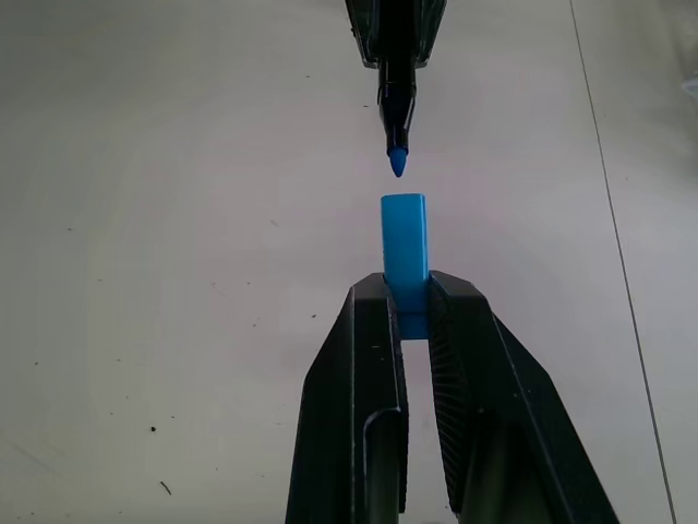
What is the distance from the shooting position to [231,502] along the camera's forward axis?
155 millimetres

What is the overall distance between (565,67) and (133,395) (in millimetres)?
334

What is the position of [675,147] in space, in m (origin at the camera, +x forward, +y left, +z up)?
(0.299, -0.233, 0.080)

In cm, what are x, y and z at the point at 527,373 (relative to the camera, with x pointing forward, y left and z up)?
(6.6, -2.8, -1.7)

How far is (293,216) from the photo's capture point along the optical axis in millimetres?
202

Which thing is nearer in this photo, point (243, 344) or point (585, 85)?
point (243, 344)

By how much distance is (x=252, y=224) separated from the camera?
19.6cm

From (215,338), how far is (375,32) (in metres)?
0.126

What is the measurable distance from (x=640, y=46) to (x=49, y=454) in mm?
434

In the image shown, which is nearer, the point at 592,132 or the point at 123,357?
the point at 123,357

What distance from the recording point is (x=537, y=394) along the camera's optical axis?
64 millimetres

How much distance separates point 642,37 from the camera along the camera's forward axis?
12.58 inches

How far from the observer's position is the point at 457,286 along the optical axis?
8.7cm

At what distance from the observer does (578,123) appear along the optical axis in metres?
0.284

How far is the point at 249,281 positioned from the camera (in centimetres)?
18.6

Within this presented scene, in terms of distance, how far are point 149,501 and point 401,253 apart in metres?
0.130

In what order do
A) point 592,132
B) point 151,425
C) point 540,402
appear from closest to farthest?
point 540,402 < point 151,425 < point 592,132

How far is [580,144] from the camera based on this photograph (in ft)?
0.908

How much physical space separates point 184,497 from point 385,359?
0.127m

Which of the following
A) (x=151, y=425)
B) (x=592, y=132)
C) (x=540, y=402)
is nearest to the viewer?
(x=540, y=402)

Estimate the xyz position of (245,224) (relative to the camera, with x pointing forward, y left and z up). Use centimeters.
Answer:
(19.5, 4.4, 1.7)

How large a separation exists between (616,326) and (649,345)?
22 mm

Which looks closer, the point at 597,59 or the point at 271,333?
the point at 271,333
